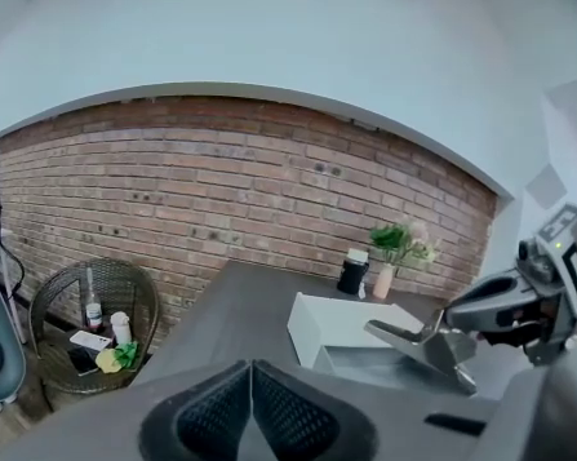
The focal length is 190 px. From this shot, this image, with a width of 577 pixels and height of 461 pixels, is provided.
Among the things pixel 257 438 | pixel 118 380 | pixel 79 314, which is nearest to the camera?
pixel 257 438

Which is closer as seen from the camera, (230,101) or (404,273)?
(230,101)

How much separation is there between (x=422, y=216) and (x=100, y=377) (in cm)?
144.6

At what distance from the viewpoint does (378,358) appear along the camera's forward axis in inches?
11.27

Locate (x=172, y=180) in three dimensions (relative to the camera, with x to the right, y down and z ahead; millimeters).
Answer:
(-485, -232, 740)

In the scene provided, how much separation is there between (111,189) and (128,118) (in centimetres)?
35.5

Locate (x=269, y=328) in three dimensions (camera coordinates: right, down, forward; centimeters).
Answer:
(-3.4, 19.7, 36.0)

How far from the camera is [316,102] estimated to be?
0.697 m

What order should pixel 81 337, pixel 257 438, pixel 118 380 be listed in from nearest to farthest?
pixel 257 438 < pixel 118 380 < pixel 81 337

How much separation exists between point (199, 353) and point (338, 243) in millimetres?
712

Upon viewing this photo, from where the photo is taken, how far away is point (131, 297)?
63.6cm

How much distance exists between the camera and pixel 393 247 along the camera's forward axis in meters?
0.713

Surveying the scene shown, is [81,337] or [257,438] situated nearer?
[257,438]

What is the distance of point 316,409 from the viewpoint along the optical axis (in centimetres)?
5.5

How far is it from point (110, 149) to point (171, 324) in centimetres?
94.0

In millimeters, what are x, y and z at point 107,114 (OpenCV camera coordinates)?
(-850, -634, 665)

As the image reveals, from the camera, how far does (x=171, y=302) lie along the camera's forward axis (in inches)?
30.47

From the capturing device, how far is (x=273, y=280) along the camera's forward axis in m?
0.649

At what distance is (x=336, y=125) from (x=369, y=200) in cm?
34.3

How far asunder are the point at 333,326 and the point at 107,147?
1.163m

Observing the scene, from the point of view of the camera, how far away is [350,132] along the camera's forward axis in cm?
81.4

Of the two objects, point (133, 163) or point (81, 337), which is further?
point (133, 163)

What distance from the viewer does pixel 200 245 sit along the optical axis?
30.49 inches
